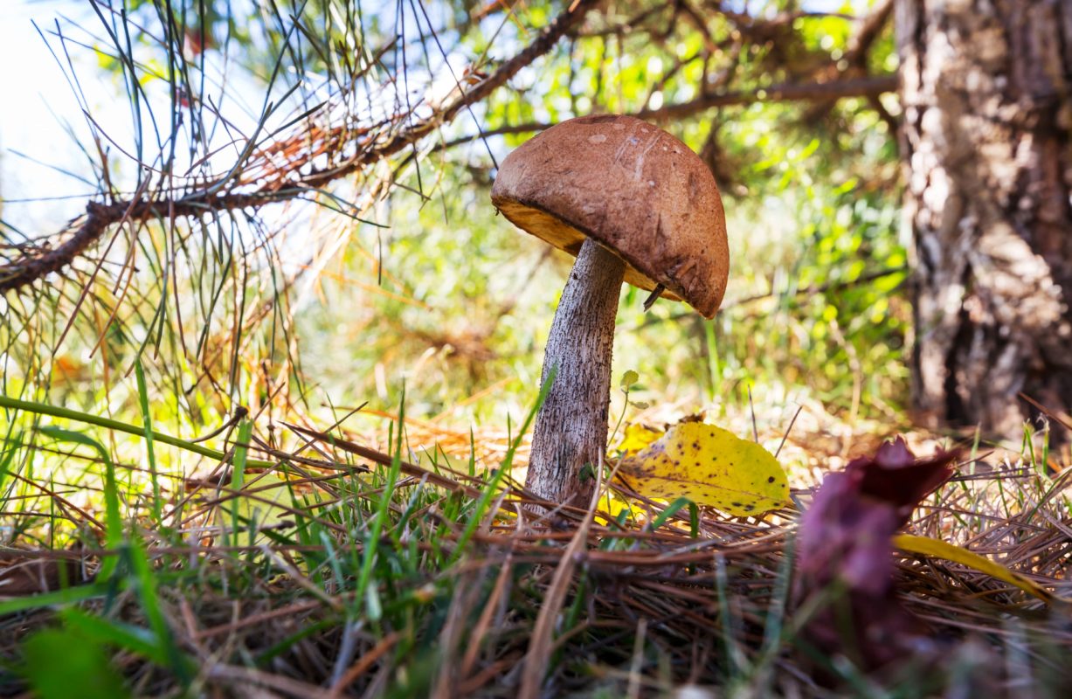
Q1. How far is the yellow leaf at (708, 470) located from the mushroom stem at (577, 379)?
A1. approx. 0.061 m

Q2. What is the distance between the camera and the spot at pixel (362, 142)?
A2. approx. 0.365 m

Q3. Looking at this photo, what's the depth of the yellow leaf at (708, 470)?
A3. approx. 0.283 m

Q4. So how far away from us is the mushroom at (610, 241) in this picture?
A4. approx. 0.259 m

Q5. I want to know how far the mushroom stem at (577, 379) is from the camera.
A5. approx. 0.305 m

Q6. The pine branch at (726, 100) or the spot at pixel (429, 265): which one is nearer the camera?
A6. the pine branch at (726, 100)

